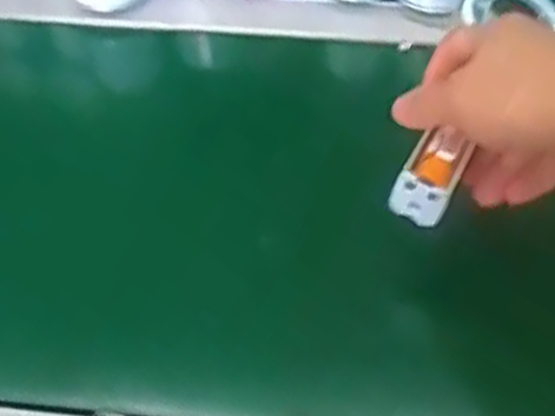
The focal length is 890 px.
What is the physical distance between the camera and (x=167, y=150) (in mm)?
945

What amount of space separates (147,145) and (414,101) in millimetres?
502

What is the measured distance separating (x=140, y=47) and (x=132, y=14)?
0.04 meters

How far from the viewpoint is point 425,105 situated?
0.45m

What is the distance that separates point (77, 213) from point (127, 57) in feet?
0.82

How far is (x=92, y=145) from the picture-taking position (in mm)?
872

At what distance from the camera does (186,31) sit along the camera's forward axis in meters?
0.68

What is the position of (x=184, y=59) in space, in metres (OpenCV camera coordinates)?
(-0.075, -0.120, 0.720)

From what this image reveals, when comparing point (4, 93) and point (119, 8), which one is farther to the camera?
point (4, 93)

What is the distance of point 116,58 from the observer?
0.71 metres

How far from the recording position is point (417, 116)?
1.496 ft

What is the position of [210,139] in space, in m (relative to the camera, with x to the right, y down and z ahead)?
(-0.072, -0.074, 0.964)

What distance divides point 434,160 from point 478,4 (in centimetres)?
10.9

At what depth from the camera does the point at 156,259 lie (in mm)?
979

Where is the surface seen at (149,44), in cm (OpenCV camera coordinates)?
(-10.1, -12.9, 69.7)

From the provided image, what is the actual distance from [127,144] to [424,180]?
511 mm

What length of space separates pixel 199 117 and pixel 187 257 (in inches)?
6.28

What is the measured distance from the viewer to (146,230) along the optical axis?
0.96 metres

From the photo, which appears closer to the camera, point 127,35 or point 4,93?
point 127,35

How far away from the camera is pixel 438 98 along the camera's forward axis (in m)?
0.44
